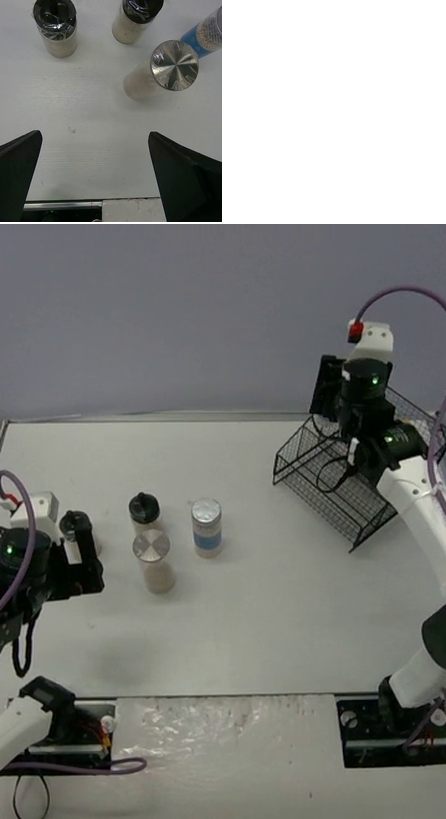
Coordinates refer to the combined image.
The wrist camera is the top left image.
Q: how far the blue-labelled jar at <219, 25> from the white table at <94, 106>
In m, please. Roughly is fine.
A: 0.24 m
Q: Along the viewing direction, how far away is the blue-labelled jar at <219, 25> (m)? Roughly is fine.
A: 0.27 m
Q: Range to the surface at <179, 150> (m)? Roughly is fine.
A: 0.10 m
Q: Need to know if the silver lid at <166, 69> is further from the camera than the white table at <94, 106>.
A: no
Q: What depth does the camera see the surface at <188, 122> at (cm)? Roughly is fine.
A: 40 cm
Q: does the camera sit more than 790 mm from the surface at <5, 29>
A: no
